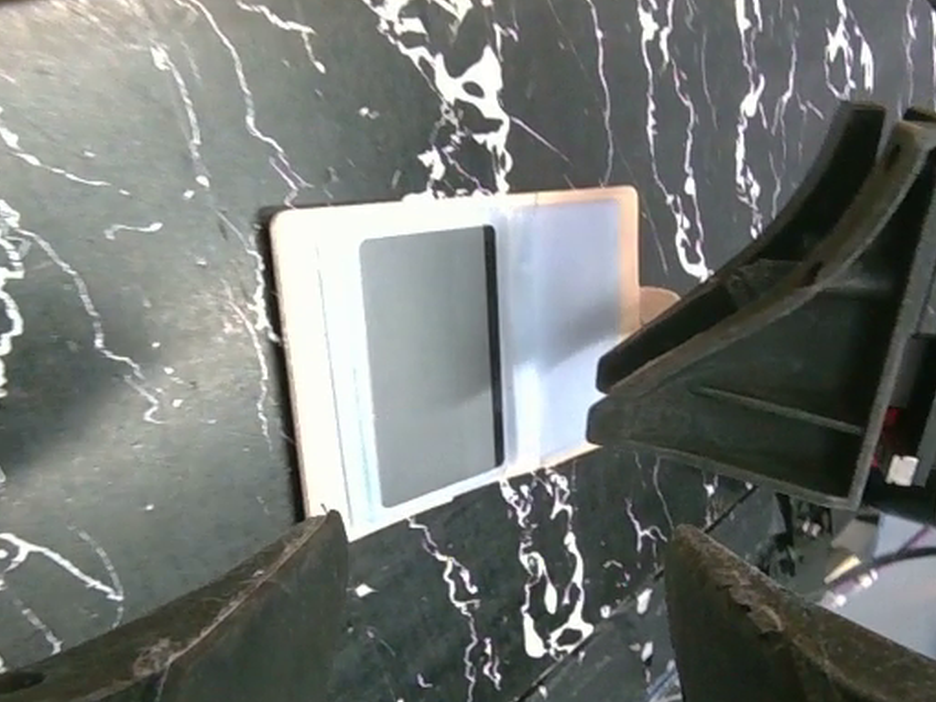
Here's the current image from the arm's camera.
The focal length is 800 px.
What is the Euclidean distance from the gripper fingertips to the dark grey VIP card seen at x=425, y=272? 12.3 cm
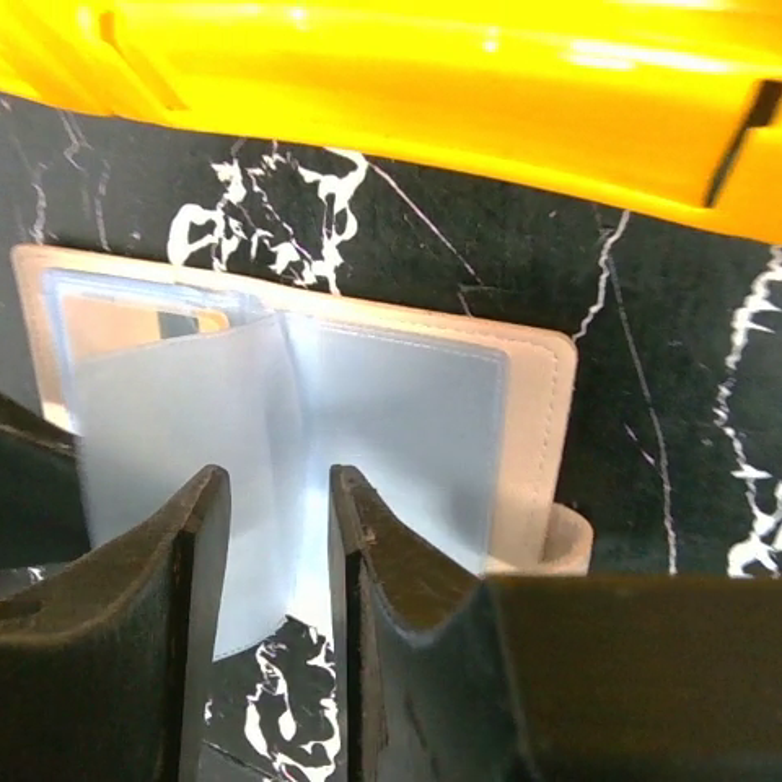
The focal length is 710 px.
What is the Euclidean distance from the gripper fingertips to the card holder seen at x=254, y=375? 3.0 cm
